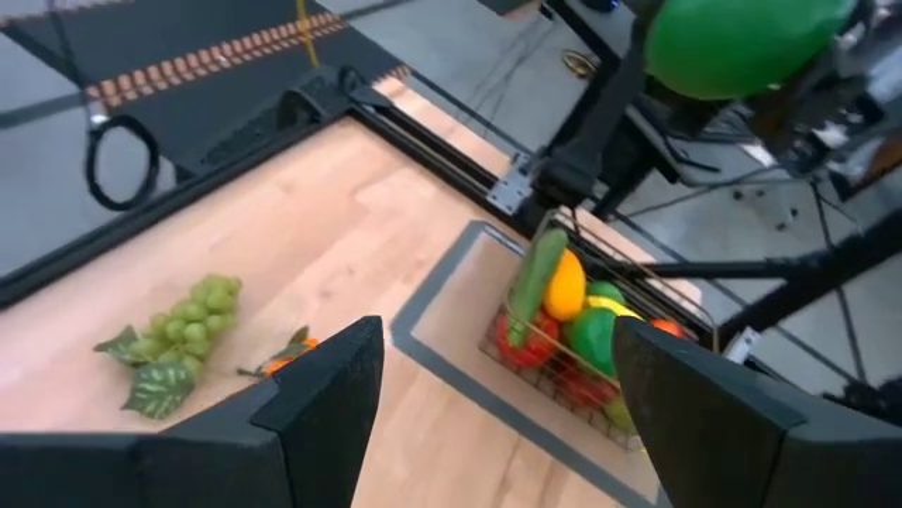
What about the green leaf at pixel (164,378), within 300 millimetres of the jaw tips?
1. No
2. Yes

1

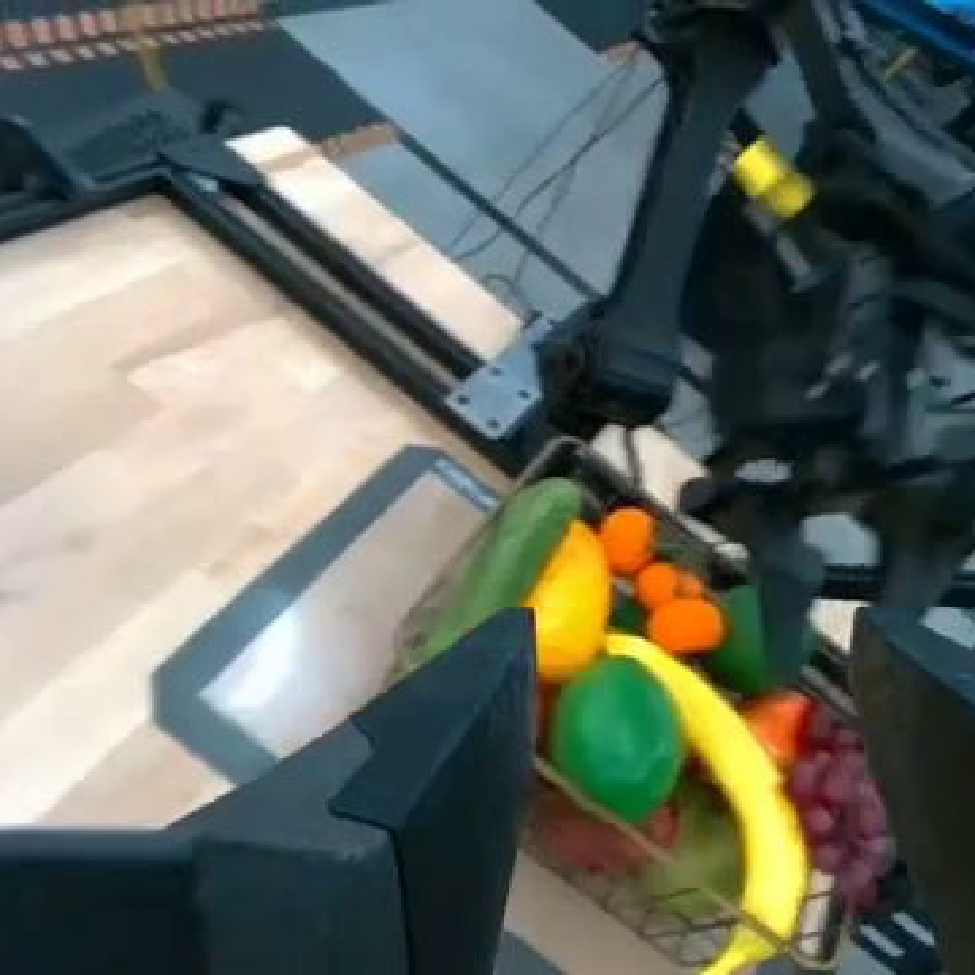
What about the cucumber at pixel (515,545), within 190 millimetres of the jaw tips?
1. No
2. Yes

1

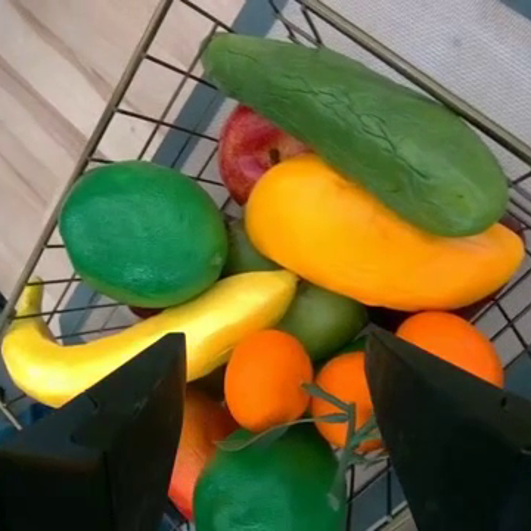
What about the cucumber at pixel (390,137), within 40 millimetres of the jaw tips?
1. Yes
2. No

2

